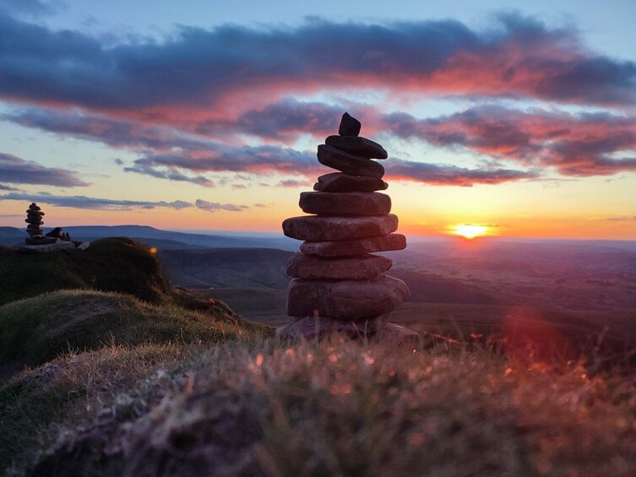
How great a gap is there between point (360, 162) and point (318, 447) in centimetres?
1407

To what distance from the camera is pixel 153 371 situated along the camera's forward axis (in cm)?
647

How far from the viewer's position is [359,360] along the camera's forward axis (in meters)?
4.48

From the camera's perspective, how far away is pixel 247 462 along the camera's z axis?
3197 millimetres

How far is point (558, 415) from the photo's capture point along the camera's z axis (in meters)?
3.82

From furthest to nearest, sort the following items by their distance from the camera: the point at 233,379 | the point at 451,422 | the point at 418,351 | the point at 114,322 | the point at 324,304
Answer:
the point at 114,322
the point at 324,304
the point at 418,351
the point at 233,379
the point at 451,422

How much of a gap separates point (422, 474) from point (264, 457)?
1051 millimetres

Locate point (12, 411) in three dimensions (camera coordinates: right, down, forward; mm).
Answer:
(-6545, 3707, 9435)

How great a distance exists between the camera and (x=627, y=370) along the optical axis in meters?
5.64

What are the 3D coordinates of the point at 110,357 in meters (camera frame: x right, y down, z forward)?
(-4.81, 2.76, 10.21)

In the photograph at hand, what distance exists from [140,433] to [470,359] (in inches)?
152

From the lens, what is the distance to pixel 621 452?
11.5 feet

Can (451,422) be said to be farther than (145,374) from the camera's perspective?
No

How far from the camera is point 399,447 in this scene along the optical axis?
10.5ft

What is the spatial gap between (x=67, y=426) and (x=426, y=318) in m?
78.6

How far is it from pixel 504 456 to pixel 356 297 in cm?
1187

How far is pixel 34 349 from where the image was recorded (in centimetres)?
1846

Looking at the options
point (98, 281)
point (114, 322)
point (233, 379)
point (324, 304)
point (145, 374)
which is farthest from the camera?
point (98, 281)

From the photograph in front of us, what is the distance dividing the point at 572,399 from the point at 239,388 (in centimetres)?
306

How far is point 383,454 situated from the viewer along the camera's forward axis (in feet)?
10.4

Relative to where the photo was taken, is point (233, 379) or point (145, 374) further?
point (145, 374)

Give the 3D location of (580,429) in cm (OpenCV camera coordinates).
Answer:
(214, 155, 362)

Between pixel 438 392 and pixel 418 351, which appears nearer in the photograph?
pixel 438 392
